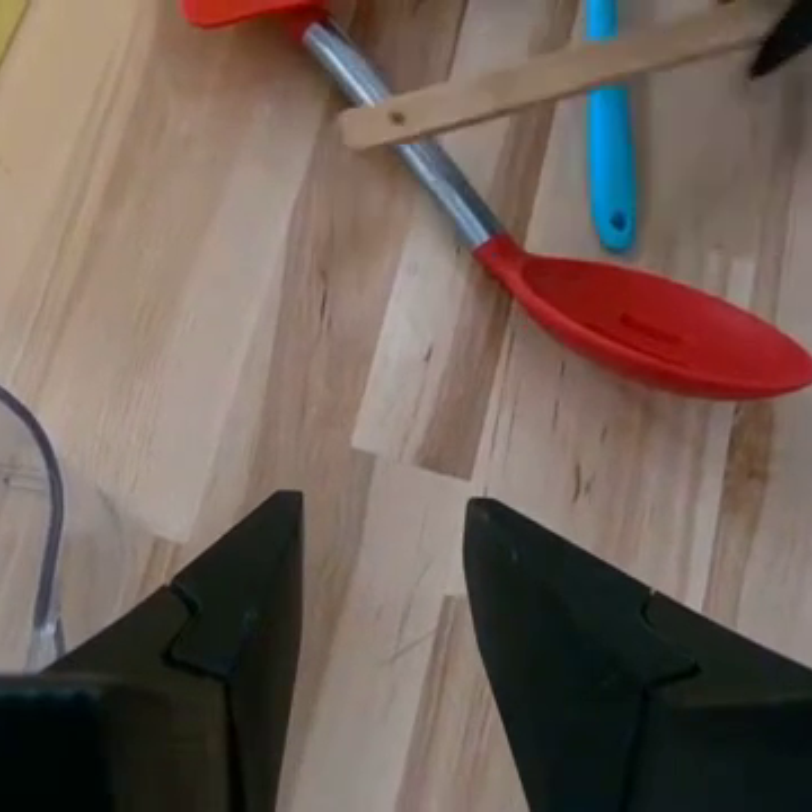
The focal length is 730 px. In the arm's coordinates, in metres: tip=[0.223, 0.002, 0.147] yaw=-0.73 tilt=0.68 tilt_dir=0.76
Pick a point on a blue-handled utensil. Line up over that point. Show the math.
Blue-handled utensil: at (610, 120)
Going straight down, the gripper lands at: (320, 608)
Error right in the image ≈ 0.109 m
Error up in the image ≈ 0.177 m
Image right, in the arm's axes = (cos(yaw), sin(yaw)) = (cos(-0.73), sin(-0.73)) = (0.745, -0.667)
Image up, in the arm's axes = (-sin(yaw), cos(yaw)) = (0.667, 0.745)
Move = error right · image right + error up · image up = 0.109 · (0.745, -0.667) + 0.177 · (0.667, 0.745) = (0.199, 0.059) m
Target = tip + move = (0.223, 0.002) + (0.199, 0.059) = (0.422, 0.061) m
Length of the move = √(0.199² + 0.059²) = 0.208 m
Lined up before the move (within 0.02 m)? 0.208 ≥ 0.02, so no
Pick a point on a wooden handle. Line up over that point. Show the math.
Wooden handle: at (459, 102)
Going straight down, the gripper lands at: (320, 608)
Error right in the image ≈ 0.050 m
Error up in the image ≈ 0.179 m
Image right, in the arm's axes = (cos(yaw), sin(yaw)) = (cos(-0.73), sin(-0.73)) = (0.745, -0.667)
Image up, in the arm's axes = (-sin(yaw), cos(yaw)) = (0.667, 0.745)
Move = error right · image right + error up · image up = 0.050 · (0.745, -0.667) + 0.179 · (0.667, 0.745) = (0.157, 0.100) m
Target = tip + move = (0.223, 0.002) + (0.157, 0.100) = (0.380, 0.102) m
Length of the move = √(0.157² + 0.100²) = 0.186 m
Lined up before the move (within 0.02 m)? 0.186 ≥ 0.02, so no
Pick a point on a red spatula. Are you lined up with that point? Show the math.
Red spatula: at (659, 330)
Going straight down, the gripper lands at: (320, 608)
Error right in the image ≈ 0.118 m
Error up in the image ≈ 0.092 m
Image right, in the arm's axes = (cos(yaw), sin(yaw)) = (cos(-0.73), sin(-0.73)) = (0.745, -0.667)
Image up, in the arm's axes = (-sin(yaw), cos(yaw)) = (0.667, 0.745)
Move = error right · image right + error up · image up = 0.118 · (0.745, -0.667) + 0.092 · (0.667, 0.745) = (0.149, -0.010) m
Target = tip + move = (0.223, 0.002) + (0.149, -0.010) = (0.372, -0.008) m
Length of the move = √(0.149² + (-0.010)²) = 0.149 m
Lined up (within 0.02 m)? 0.149 ≥ 0.02, so no
